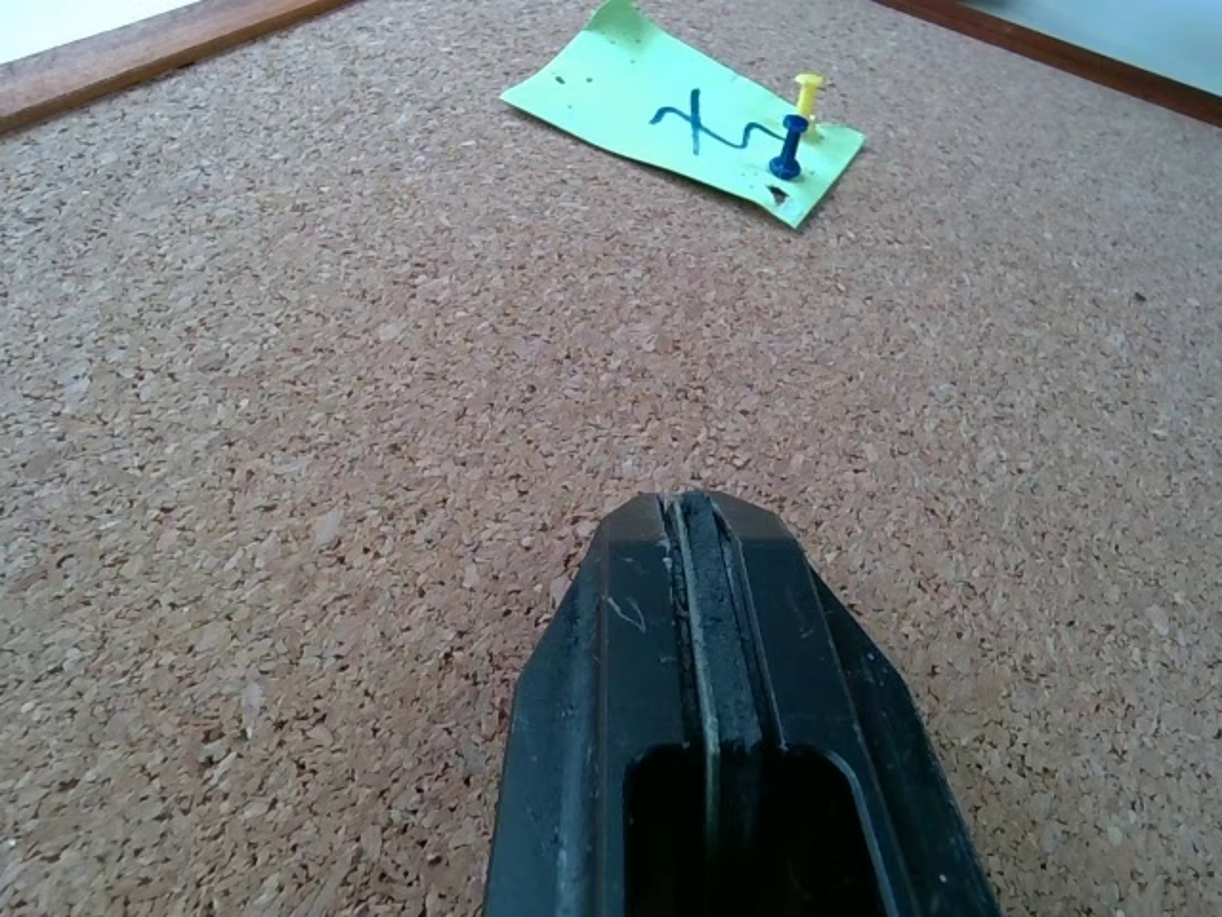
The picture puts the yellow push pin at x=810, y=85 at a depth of eighteen centimetres.
